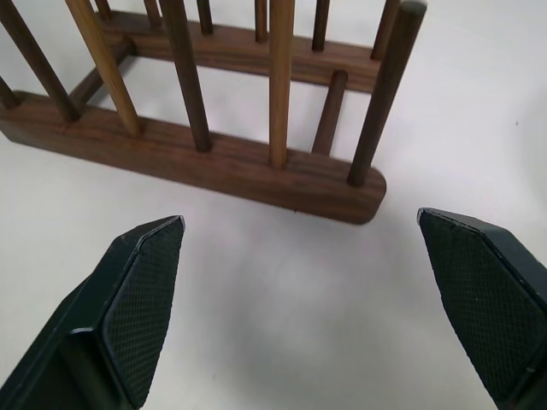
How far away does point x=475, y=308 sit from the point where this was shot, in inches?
about 2.9in
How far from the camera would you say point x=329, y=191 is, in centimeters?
about 14.8cm
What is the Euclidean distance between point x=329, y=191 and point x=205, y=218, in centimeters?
about 6.1cm
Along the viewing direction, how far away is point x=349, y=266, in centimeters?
about 14.9cm
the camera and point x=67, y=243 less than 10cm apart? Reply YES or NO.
NO
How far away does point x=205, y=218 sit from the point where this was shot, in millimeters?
about 165mm
